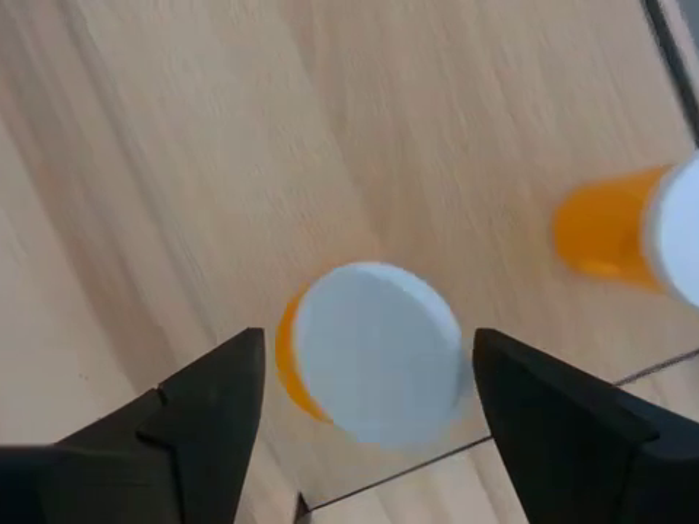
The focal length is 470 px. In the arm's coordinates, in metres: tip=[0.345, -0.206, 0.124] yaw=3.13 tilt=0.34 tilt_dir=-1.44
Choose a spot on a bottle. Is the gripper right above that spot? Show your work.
Bottle: at (366, 357)
Where the gripper would land: (373, 345)
Error right in the image ≈ -0.002 m
Error up in the image ≈ 0.001 m
Image right, in the arm's axes = (cos(yaw), sin(yaw)) = (cos(3.13), sin(3.13)) = (-1.000, 0.012)
Image up, in the arm's axes = (-sin(yaw), cos(yaw)) = (-0.012, -1.000)
Move = error right × image right + error up × image up = -0.002 × (-1.000, 0.012) + 0.001 × (-0.012, -1.000) = (0.002, -0.001) m
Target = tip + move = (0.345, -0.206) + (0.002, -0.001) = (0.347, -0.207) m
Length of the move = √(0.002² + (-0.001)²) = 0.002 m
Lined up (within 0.02 m)? 0.002 < 0.02, so yes
